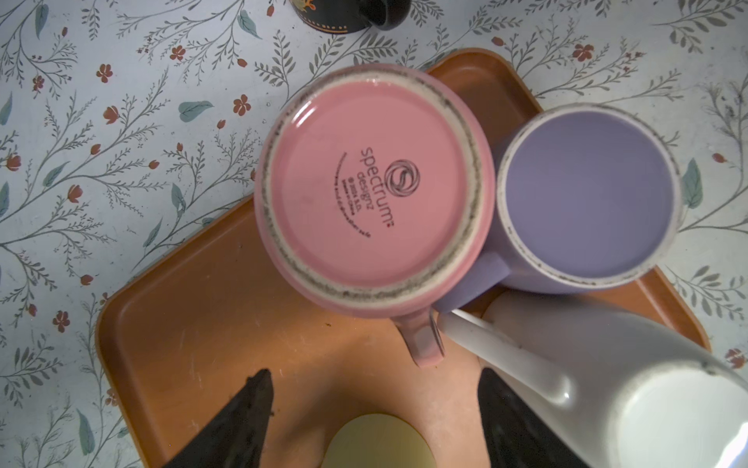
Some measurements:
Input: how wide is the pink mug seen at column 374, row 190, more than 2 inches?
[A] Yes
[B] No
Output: [A] Yes
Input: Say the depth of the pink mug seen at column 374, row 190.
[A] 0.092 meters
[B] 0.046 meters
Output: [A] 0.092 meters
